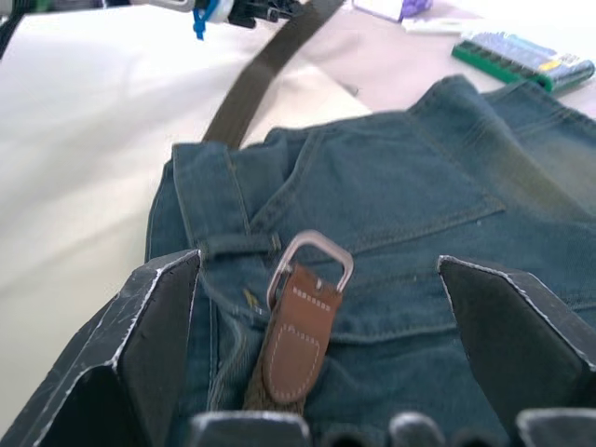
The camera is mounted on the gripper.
The distance between the lens and the spot at pixel 531,291 is 72 mm.
The spot at pixel 142,74 is at a depth of 407 mm.
Relative to the camera, the spot at pixel 552,220 sits at a depth of 277 mm.
The vector from the spot at pixel 243,332 to the spot at pixel 433,108 has a length of 316 mm.
From the viewpoint of this photo, the spot at pixel 249,95 is 376 mm away.
Measured point to point, the spot at pixel 552,220 and the spot at pixel 179,284 are 294 mm apart.
Between the spot at pixel 179,284 and the spot at pixel 243,332, the one more in the foreground is the spot at pixel 179,284.
